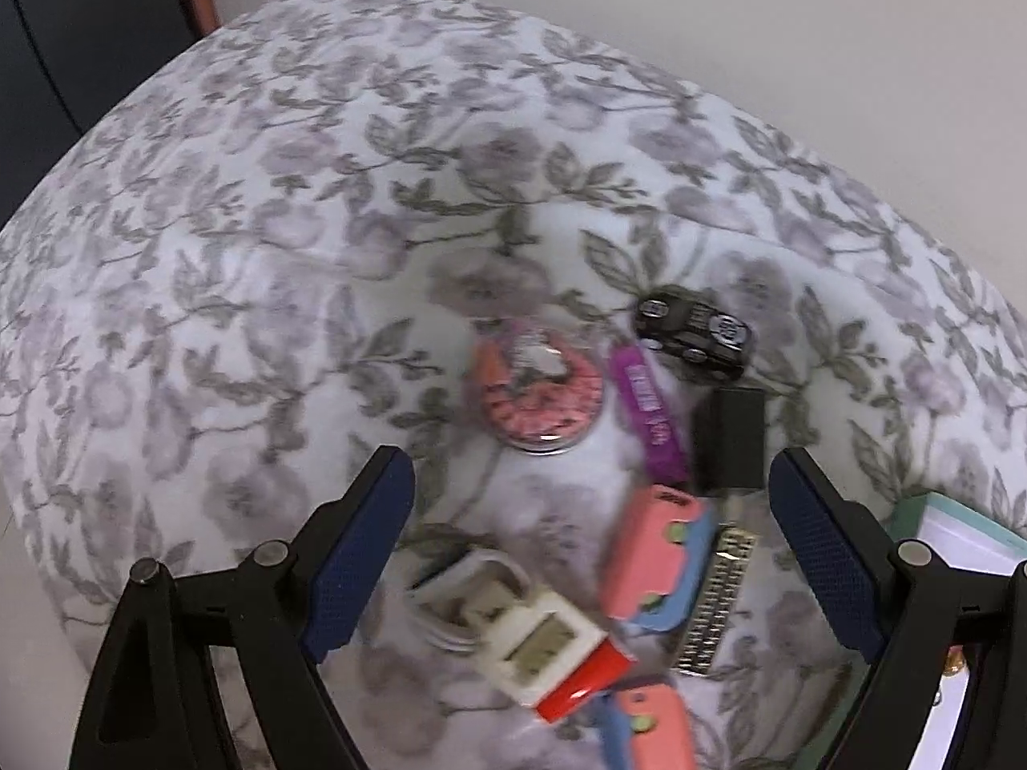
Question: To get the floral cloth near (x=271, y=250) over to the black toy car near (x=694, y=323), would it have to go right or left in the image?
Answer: right

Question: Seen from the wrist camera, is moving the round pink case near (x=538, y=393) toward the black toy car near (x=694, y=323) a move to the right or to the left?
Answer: right

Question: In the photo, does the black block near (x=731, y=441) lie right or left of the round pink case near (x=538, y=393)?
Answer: right

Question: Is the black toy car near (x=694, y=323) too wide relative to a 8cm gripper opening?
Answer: no

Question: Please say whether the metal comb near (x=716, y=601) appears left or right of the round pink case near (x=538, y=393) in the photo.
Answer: right

